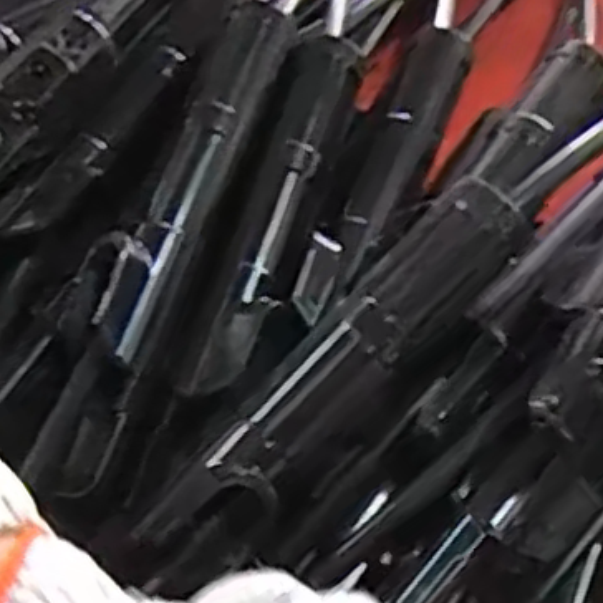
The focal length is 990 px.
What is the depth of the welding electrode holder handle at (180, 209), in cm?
34.9
